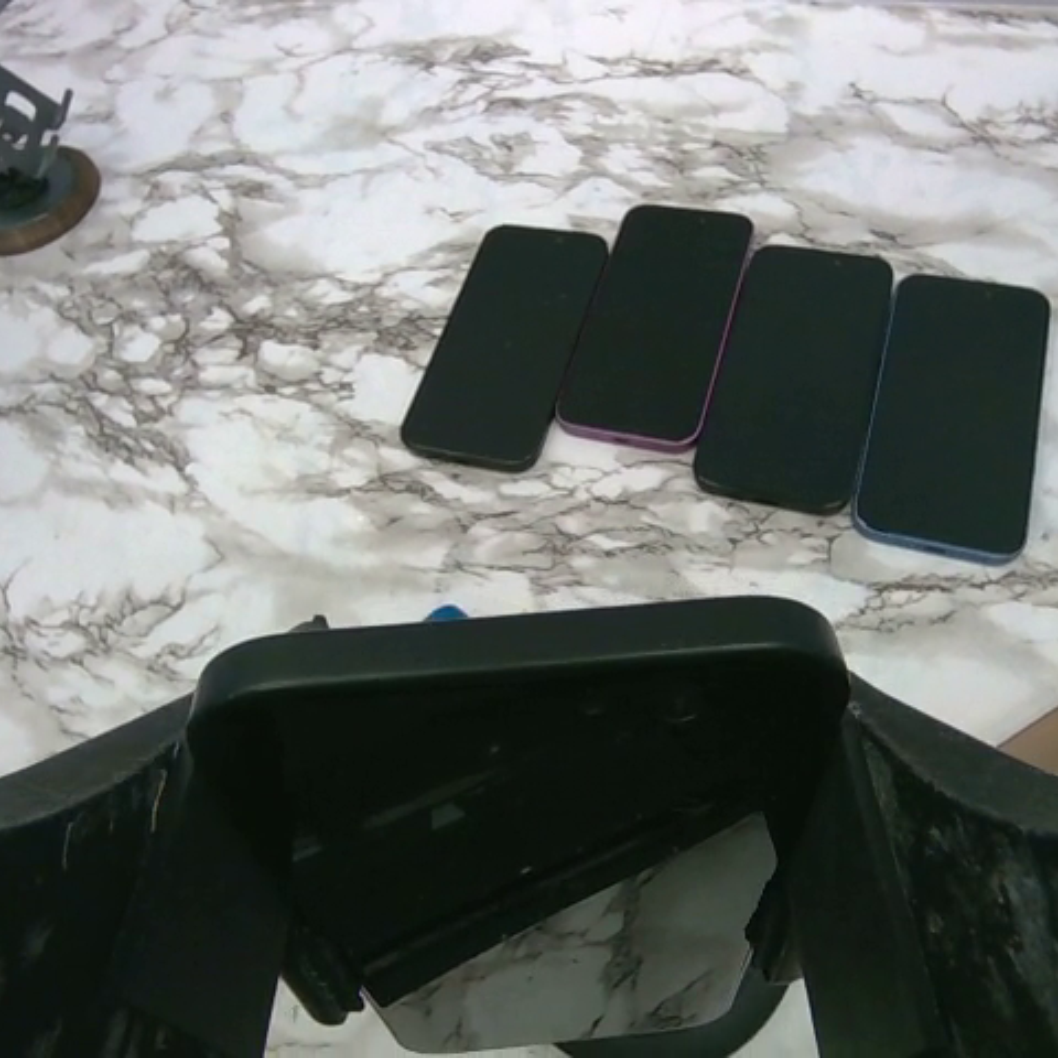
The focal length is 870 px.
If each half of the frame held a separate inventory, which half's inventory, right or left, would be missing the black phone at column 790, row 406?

left

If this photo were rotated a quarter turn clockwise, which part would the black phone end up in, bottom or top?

bottom

